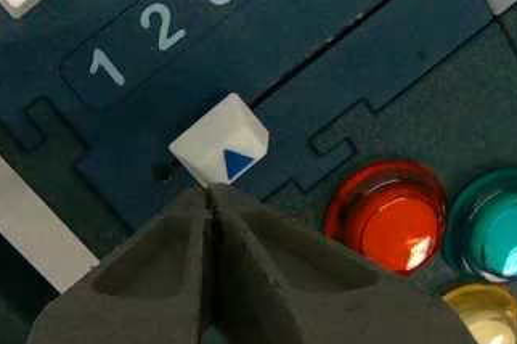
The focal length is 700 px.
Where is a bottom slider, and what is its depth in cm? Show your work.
Position in the image: (220, 140)
Edge pixels: (189, 173), (255, 117)
Apparent size = sqrt((255 - 189)^2 + (173 - 117)^2) = 87 px
Actual size ≈ 1.9 cm
Distance = focal length * actual size / apparent size = 700 * 1.9 / 87 = 15.3 cm
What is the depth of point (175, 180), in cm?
16.0
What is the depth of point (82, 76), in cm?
14.9
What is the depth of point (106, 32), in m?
0.147
